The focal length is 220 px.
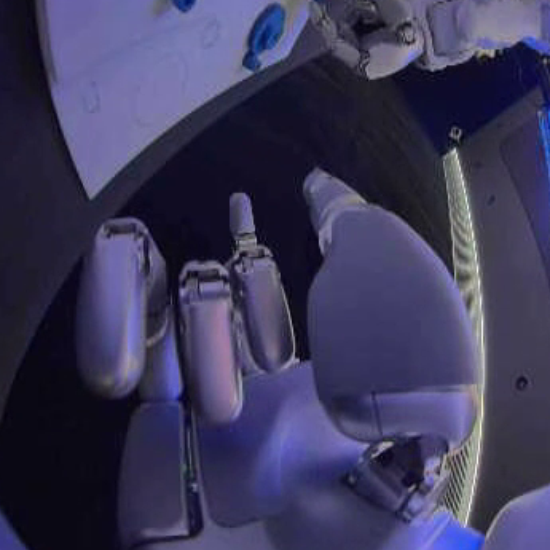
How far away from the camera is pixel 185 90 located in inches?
7.16

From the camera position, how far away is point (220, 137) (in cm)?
33.2

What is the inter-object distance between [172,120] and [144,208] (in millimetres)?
104

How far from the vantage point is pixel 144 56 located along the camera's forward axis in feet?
0.350

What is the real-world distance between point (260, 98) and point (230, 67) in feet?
0.648

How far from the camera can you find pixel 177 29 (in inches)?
4.38

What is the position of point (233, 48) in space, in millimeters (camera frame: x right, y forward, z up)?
(-55, 190, 206)

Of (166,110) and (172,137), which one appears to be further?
(172,137)

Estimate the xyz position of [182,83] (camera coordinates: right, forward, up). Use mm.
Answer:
(-98, 170, 148)

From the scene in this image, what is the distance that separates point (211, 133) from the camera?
0.320 meters

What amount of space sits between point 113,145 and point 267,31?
20.4 cm

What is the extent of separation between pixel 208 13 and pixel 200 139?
19.6 cm

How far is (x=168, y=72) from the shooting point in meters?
0.141

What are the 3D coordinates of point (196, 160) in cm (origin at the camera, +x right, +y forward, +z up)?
(-12.6, 30.6, 14.0)

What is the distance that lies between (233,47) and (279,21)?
7.0cm

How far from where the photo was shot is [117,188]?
21.1 centimetres

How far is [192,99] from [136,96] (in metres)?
0.090

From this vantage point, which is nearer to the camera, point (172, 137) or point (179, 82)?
point (179, 82)

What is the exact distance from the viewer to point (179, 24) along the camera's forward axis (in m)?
0.108

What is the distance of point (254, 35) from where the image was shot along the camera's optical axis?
0.189 metres

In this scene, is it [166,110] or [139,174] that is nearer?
[166,110]
